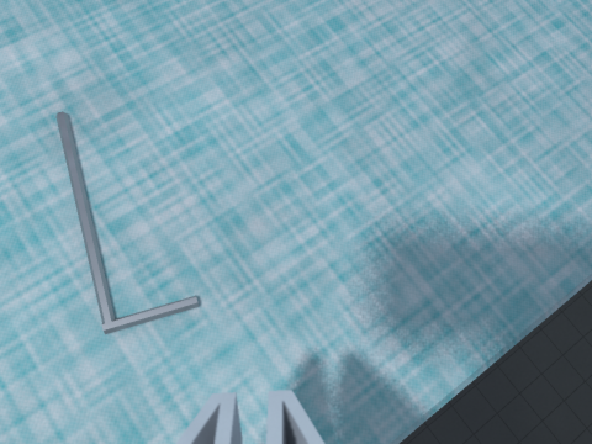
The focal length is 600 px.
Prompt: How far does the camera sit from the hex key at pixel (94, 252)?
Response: 183 mm

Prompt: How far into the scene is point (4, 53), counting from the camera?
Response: 209 mm

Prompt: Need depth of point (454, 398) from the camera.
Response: 1057 mm

